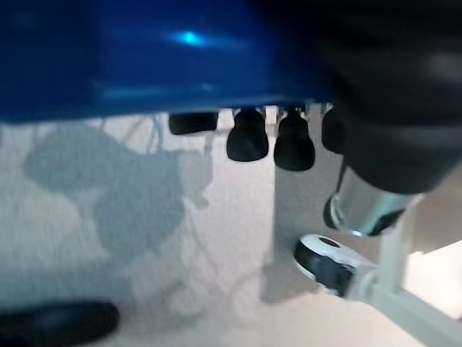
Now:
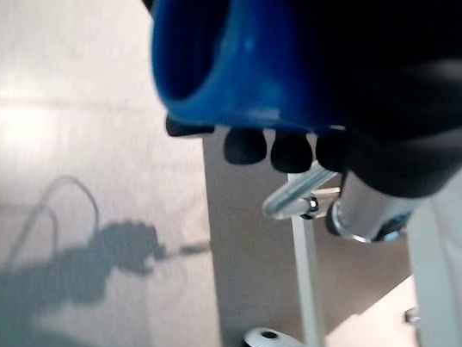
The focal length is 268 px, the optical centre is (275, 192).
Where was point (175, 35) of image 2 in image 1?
moved
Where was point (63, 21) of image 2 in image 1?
out of view
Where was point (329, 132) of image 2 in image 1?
on the gripper
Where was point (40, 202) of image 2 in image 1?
out of view
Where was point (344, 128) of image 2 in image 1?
on the gripper
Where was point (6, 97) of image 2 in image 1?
out of view
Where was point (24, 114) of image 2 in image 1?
out of view
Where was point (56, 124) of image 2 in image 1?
out of view
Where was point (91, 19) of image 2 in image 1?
out of view
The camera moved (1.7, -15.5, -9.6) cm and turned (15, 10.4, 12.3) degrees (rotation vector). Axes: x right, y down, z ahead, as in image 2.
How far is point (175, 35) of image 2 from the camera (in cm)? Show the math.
Same point in image 1: it moved, so can't triangulate
Estimated depth ≈ 6.8 cm
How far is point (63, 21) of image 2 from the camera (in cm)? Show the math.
Same point in image 1: out of view, so can't triangulate
Estimated depth ≈ 38.2 cm
